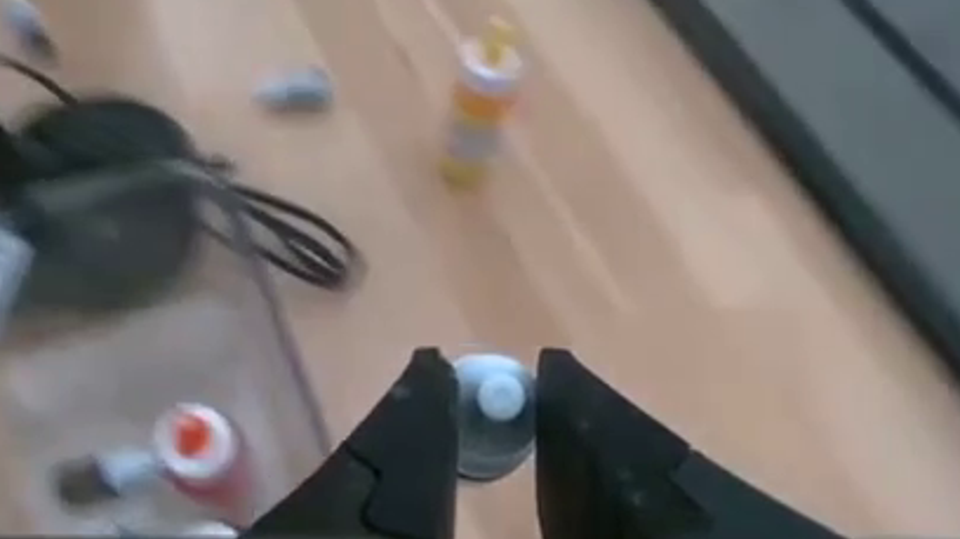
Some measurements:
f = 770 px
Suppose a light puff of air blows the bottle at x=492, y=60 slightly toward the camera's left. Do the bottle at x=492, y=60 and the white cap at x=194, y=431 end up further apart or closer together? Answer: closer together
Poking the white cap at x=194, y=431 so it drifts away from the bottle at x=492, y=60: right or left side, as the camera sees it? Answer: right
